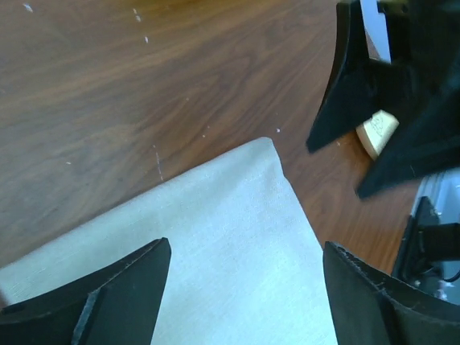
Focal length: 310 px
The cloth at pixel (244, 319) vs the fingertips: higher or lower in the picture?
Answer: lower
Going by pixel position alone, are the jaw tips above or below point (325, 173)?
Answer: below
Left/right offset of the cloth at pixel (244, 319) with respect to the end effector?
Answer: 0.8 centimetres to the left
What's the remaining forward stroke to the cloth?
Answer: about 2.5 centimetres
